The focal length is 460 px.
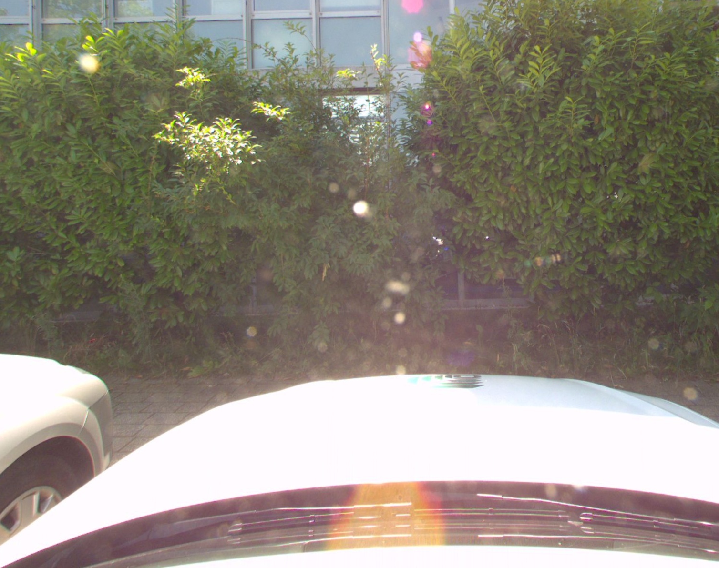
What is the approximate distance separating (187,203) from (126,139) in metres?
1.12

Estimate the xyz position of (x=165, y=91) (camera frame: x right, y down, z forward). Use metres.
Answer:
(-1.69, -1.68, 4.20)

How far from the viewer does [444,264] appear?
14.0 ft

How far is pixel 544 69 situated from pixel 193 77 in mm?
3080

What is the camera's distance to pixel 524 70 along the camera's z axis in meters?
3.47

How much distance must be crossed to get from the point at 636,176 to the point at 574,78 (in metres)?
1.00

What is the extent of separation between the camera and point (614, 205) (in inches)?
136

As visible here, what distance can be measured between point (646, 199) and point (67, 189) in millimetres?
4854

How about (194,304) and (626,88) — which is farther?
(194,304)

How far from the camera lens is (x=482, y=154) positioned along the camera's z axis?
12.0ft

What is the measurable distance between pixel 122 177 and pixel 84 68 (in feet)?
3.14

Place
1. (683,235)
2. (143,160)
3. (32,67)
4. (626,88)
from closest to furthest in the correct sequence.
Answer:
(626,88)
(683,235)
(143,160)
(32,67)

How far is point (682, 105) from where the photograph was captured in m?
3.24

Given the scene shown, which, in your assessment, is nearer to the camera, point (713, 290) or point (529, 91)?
point (529, 91)

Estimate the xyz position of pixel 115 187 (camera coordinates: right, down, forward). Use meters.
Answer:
(-2.02, -0.84, 4.24)

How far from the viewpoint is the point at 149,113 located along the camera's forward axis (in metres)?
4.27

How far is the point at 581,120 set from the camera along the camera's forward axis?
3.35 meters

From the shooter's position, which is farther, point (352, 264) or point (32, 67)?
point (32, 67)

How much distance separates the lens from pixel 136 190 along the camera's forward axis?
13.6 feet

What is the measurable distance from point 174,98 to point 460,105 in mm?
2564

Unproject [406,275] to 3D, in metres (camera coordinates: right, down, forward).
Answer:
(0.42, -0.07, 4.01)

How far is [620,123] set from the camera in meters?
3.23

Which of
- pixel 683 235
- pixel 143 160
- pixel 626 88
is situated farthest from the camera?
pixel 143 160
